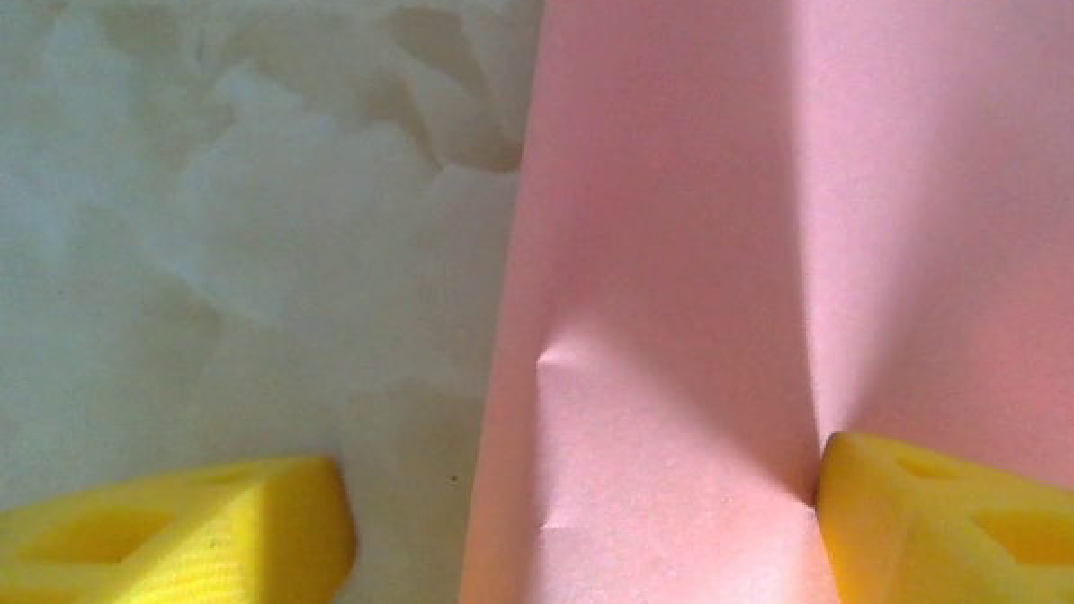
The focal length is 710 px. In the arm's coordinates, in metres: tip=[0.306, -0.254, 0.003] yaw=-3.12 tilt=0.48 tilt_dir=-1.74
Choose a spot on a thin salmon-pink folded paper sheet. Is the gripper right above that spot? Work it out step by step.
Thin salmon-pink folded paper sheet: pixel (810, 132)
Where the gripper would land: (570, 467)
Gap right in the picture ~ 0.030 m
Gap up in the picture ~ 0.043 m
Picture right, in the arm's axes = (cos(yaw), sin(yaw)) = (cos(-3.12), sin(-3.12)) = (-1.000, -0.022)
Picture up, in the arm's axes = (-sin(yaw), cos(yaw)) = (0.022, -1.000)
Move = gap right * picture right + gap up * picture up = 0.030 * (-1.000, -0.022) + 0.043 * (0.022, -1.000) = (-0.029, -0.044) m
New position = tip + move = (0.306, -0.254) + (-0.029, -0.044) = (0.277, -0.298) m
Distance to move = sqrt((-0.029)**2 + (-0.044)**2) = 0.053 m
Lined up (within 0.02 m)? 0.053 >= 0.02, so no
